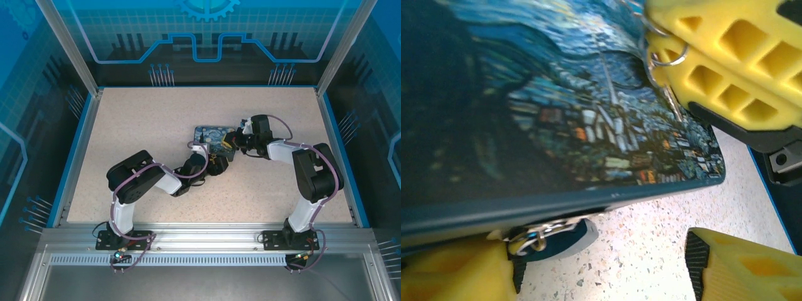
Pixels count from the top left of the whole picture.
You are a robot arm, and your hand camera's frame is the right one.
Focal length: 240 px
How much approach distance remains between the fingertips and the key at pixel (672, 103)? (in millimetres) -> 19 millimetres
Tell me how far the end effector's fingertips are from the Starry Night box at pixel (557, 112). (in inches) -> 2.4 inches
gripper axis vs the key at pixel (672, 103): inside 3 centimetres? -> no
